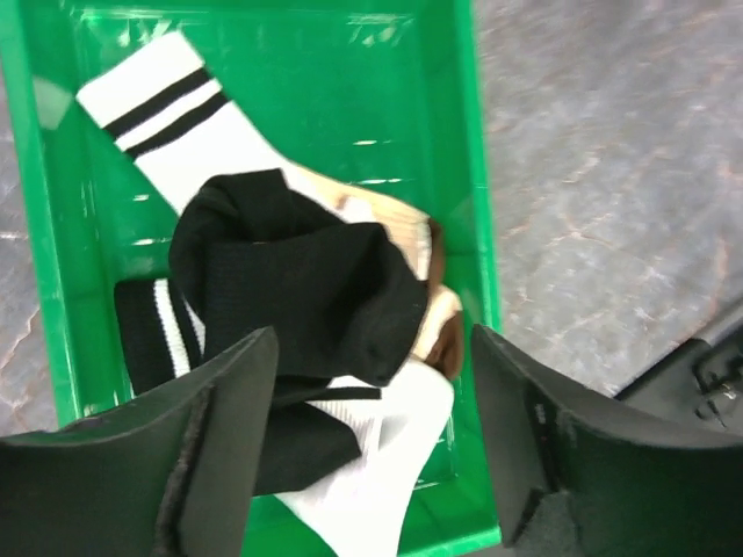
Is the closest approach of the TCP's axis to the green tray @ x=360, y=87 within 1 centimetre? Answer yes or no. No
distance from camera to the green tray @ x=360, y=87, in cm? A rough figure will do. Spell it out. Thirty-one centimetres
